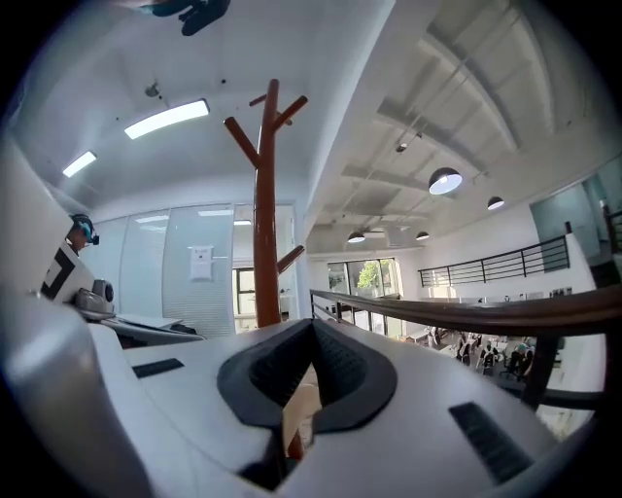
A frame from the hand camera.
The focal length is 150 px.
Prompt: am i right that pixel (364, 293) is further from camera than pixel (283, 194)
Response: Yes

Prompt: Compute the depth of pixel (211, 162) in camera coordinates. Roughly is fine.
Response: Approx. 1.9 m

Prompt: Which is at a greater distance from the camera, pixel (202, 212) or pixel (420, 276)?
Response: Pixel (420, 276)

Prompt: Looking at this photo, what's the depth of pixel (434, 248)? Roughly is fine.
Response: Approx. 5.0 m

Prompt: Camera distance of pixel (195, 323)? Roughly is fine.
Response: Approx. 1.5 m

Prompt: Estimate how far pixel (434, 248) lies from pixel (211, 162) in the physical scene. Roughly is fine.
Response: Approx. 7.5 m

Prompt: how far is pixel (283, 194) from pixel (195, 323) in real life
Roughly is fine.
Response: Approx. 2.3 m

